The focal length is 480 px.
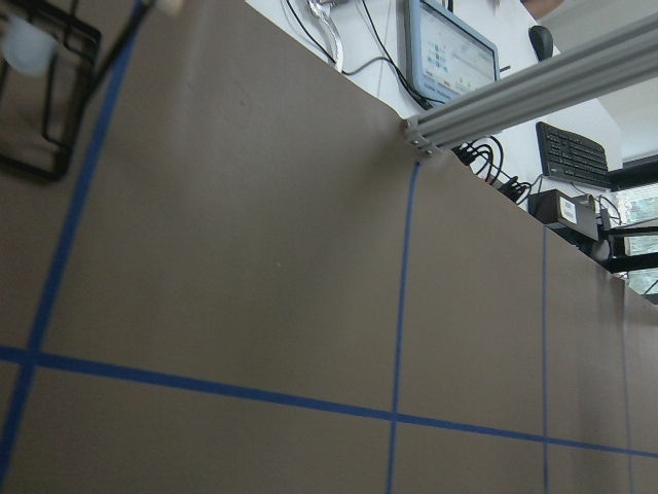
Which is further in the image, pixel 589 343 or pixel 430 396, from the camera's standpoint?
pixel 589 343

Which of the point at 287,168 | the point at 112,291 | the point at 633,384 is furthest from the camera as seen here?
the point at 633,384

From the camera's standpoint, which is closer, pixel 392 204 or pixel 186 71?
pixel 186 71

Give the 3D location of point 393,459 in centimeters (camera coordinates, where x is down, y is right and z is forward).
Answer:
(25.5, 7.8, 57.8)

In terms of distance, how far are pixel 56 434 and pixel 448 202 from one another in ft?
1.909

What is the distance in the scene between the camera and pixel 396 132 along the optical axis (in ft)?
2.208

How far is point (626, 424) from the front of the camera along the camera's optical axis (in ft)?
3.506

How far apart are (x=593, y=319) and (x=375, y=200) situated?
2.275 ft

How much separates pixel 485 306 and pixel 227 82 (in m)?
0.516

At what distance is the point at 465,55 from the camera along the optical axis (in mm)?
1007

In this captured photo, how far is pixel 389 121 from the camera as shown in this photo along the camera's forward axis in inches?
26.13

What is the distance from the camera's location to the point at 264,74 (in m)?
0.531

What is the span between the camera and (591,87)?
1.768ft

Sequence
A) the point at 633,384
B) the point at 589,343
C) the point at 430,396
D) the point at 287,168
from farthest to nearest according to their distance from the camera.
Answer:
the point at 633,384
the point at 589,343
the point at 430,396
the point at 287,168

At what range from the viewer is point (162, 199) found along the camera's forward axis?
0.433 metres

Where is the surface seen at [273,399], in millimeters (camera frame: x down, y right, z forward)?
(152, -56, 481)

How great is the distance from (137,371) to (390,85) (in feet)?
2.150

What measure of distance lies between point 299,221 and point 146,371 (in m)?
0.224

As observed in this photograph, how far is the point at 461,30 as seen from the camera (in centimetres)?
101.1

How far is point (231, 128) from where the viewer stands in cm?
49.3

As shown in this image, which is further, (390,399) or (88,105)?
(390,399)

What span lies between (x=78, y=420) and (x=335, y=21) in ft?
2.246

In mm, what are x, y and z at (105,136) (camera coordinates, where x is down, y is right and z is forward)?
(-96, -191, 406)
